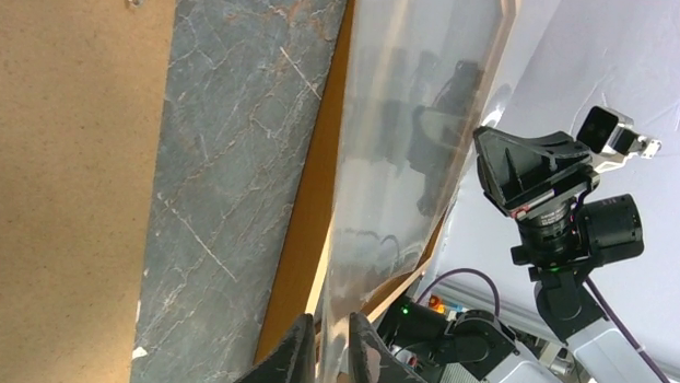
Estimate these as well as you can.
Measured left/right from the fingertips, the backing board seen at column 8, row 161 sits 61 millimeters left.
